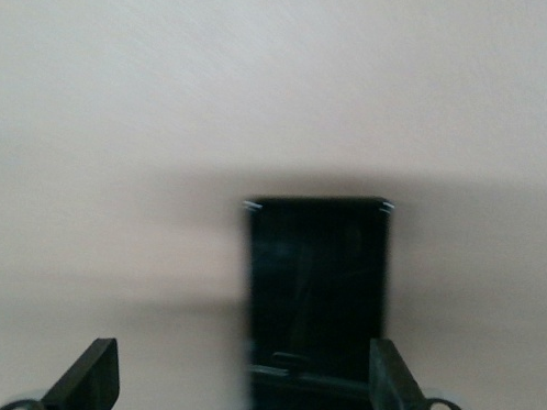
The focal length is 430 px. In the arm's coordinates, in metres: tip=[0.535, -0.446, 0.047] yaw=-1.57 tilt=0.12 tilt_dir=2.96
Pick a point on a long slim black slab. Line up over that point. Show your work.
Long slim black slab: at (316, 294)
Spot straight below the gripper: (251, 300)
Error right in the picture ≈ 0.031 m
Error up in the picture ≈ 0.005 m
Picture right, in the arm's axes = (cos(yaw), sin(yaw)) = (cos(-1.57), sin(-1.57)) = (0.001, -1.000)
Picture up, in the arm's axes = (-sin(yaw), cos(yaw)) = (1.000, 0.001)
Move = error right * picture right + error up * picture up = 0.031 * (0.001, -1.000) + 0.005 * (1.000, 0.001) = (0.005, -0.031) m
Target = tip + move = (0.535, -0.446) + (0.005, -0.031) = (0.540, -0.477) m
Distance to move = sqrt(0.005^2 + (-0.031)^2) = 0.031 m
Lined up already (within 0.02 m)? 0.031 >= 0.02, so no
